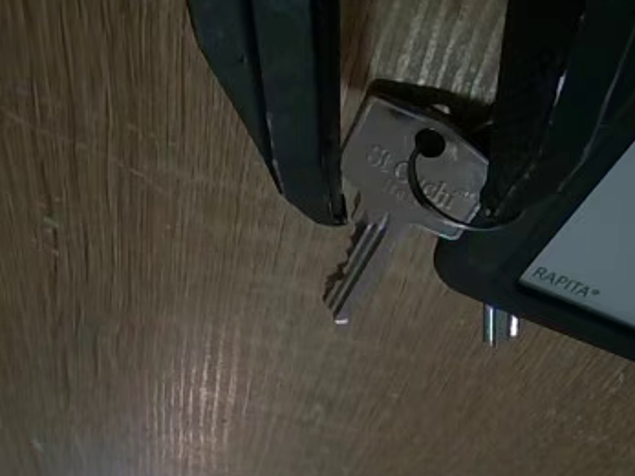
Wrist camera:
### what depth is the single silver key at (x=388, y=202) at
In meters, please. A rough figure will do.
0.13 m

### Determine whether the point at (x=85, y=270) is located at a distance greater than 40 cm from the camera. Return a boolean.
false

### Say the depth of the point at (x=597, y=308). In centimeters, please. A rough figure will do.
14 cm

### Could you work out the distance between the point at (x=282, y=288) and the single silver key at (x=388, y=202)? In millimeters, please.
37 mm

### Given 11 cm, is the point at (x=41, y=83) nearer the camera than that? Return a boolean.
false

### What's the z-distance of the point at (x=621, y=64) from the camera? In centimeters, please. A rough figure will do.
8 cm

